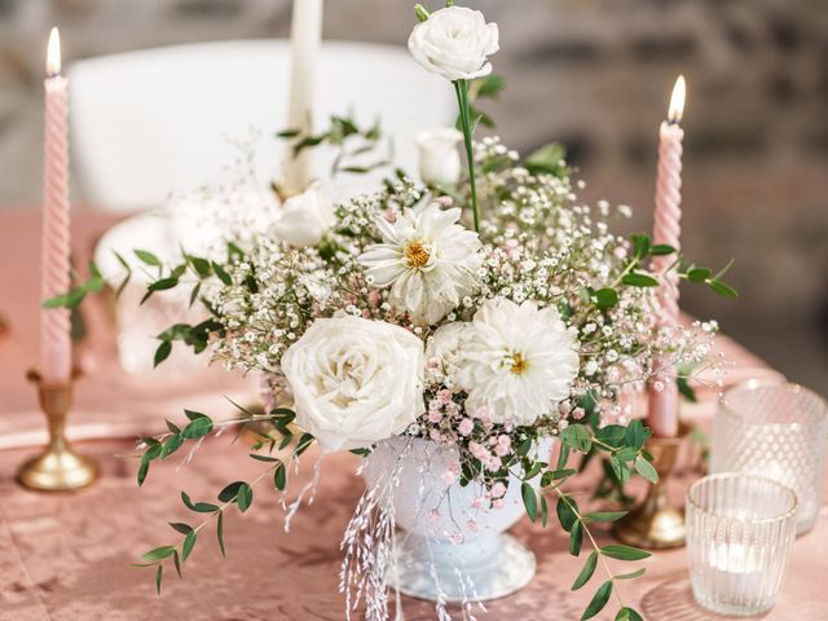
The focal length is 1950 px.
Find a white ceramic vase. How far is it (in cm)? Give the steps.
Pixel: (449, 527)
Endpoints: (382, 441), (505, 595)
Apparent span = √((505 − 382)² + (595 − 441)²) = 197 px
True span ≈ 12.8 cm
Distance = focal length × true span / apparent span = 1950 × 12.8 / 197 = 126.7 cm
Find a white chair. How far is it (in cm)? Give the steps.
Pixel: (224, 102)
Endpoints: (71, 133), (449, 84)
Apparent span = √((449 − 71)² + (133 − 84)²) = 381 px
True span ≈ 42.7 cm
Distance = focal length × true span / apparent span = 1950 × 42.7 / 381 = 218.5 cm
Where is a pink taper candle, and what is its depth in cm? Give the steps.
Pixel: (660, 264)
Endpoints: (663, 435), (681, 75)
Apparent span = √((681 − 663)² + (435 − 75)²) = 360 px
True span ≈ 23.8 cm
Distance = focal length × true span / apparent span = 1950 × 23.8 / 360 = 128.9 cm
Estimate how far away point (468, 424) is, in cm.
114.8
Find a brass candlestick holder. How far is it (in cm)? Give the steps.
Pixel: (656, 502)
Endpoints: (646, 547), (679, 423)
Apparent span = √((679 − 646)² + (547 − 423)²) = 128 px
True span ≈ 8.9 cm
Distance = focal length × true span / apparent span = 1950 × 8.9 / 128 = 135.6 cm
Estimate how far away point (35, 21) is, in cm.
255.4
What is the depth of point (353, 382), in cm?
113.8
